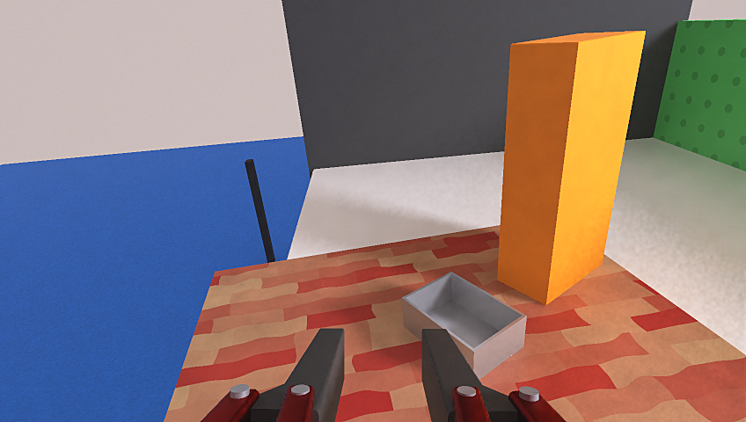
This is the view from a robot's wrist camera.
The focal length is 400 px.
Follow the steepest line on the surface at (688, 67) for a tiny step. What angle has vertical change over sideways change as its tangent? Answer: 90°.
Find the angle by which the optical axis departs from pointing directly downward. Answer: 65°.
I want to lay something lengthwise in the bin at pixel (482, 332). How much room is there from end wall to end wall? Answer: 87 mm.
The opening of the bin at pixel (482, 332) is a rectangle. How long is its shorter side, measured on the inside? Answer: 62 mm.
